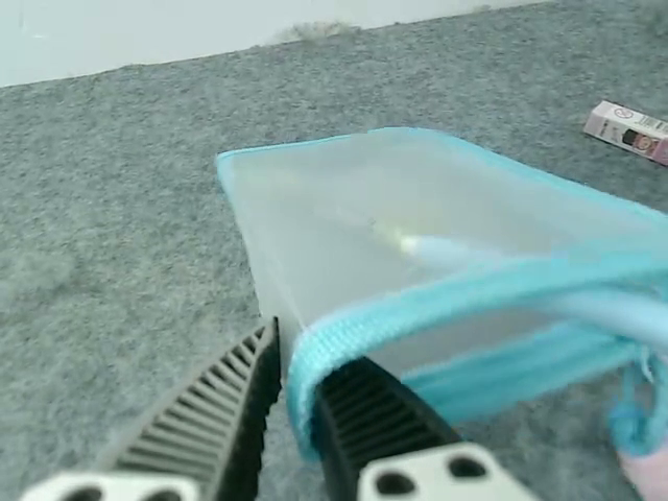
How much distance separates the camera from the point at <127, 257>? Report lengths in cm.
27.6 cm
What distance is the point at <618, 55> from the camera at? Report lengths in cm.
37.6 cm
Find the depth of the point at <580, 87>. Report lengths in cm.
35.1 cm
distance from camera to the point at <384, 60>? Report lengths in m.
0.408 m
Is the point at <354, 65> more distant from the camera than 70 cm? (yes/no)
no
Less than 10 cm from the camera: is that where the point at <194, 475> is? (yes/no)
yes
